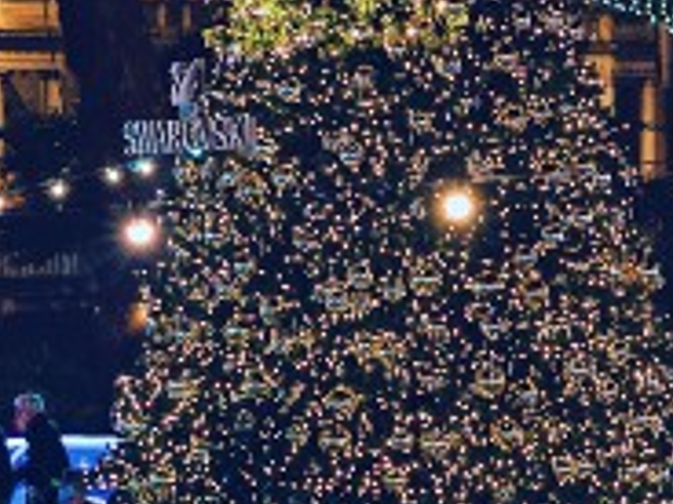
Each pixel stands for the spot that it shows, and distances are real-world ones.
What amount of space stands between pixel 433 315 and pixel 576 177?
104cm

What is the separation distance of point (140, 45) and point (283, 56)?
1694cm

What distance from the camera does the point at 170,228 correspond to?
2191 centimetres

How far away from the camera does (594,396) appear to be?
21534mm

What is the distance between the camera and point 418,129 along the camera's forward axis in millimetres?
21516

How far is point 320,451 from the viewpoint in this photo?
70.5 feet

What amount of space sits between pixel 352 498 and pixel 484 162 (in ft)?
5.99

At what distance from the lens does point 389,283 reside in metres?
21.5

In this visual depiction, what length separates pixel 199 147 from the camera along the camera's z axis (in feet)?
72.7

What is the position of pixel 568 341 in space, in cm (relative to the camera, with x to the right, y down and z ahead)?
(117, 45, 2149)

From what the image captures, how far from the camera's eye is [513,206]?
846 inches

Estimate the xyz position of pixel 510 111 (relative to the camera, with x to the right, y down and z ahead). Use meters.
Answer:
(0.88, -0.71, 21.56)

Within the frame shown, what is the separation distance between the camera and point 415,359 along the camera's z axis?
21.4m

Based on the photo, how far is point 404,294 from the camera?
844 inches

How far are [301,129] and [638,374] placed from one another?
2.12m

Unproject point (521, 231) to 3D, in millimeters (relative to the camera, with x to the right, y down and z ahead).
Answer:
(931, -103, 21491)

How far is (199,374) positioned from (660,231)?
30.1 meters
